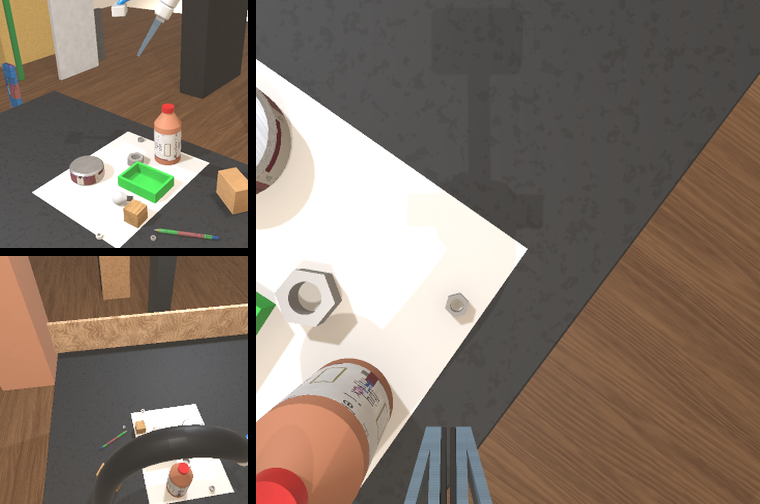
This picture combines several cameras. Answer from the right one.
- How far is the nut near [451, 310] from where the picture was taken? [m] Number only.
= 0.343
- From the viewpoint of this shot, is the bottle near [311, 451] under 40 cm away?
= yep
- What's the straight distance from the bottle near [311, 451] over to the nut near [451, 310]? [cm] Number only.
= 14.6
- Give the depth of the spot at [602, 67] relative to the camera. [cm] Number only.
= 36.3
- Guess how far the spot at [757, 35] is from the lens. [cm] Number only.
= 37.5
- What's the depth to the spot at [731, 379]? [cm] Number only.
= 113.1
